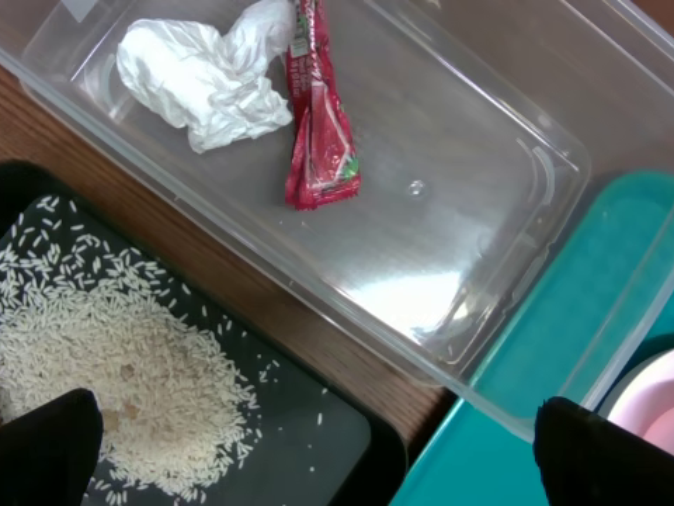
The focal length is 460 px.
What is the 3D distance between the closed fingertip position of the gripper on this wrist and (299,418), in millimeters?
191

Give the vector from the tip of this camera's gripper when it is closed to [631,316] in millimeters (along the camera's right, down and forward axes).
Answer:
(132, -6, 105)

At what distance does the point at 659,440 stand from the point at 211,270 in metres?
0.299

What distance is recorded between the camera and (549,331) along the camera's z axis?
0.989 ft

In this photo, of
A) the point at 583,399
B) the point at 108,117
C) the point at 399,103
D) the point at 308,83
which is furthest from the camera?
the point at 399,103

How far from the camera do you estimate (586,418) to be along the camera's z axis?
0.082 meters

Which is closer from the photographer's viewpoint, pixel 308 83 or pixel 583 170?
pixel 308 83

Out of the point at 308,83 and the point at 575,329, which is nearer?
the point at 308,83

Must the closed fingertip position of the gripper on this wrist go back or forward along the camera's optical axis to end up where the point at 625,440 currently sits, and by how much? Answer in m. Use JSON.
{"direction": "back", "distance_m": 0.021}

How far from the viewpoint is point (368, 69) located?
0.958 feet

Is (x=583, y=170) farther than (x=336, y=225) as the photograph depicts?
Yes

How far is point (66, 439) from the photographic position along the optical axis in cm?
8.1

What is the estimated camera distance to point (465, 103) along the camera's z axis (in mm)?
300

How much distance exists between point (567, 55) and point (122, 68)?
0.754 ft

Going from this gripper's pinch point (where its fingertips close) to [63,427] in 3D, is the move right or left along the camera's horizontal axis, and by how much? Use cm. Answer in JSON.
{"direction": "left", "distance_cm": 4.5}

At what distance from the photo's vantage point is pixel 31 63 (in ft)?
0.826

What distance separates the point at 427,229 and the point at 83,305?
8.31 inches

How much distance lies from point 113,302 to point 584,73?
0.951ft

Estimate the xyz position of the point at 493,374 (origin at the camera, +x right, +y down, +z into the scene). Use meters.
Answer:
(0.098, 0.077, 0.290)

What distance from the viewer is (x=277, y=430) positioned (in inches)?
10.66

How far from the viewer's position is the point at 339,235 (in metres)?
0.283

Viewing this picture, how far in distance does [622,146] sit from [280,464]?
0.279 m

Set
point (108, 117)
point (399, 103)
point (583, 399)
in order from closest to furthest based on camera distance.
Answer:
point (583, 399) < point (108, 117) < point (399, 103)

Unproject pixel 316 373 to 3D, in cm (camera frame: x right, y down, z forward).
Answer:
(-1.3, 7.3, 27.6)

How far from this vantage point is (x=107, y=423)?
254 millimetres

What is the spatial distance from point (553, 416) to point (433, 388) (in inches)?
8.16

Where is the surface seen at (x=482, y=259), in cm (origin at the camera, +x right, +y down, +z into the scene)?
(9.3, 0.4, 29.7)
